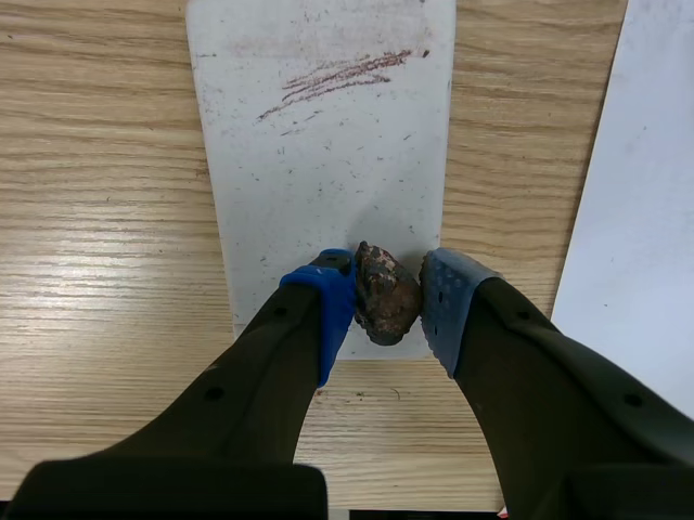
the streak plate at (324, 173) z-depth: 10.8cm.
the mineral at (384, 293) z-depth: 13.3cm.
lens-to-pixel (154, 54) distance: 10.7cm.
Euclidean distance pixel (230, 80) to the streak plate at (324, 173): 3.1cm.
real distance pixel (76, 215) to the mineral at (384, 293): 9.6cm.
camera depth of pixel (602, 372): 8.1cm.
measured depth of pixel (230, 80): 9.8cm.
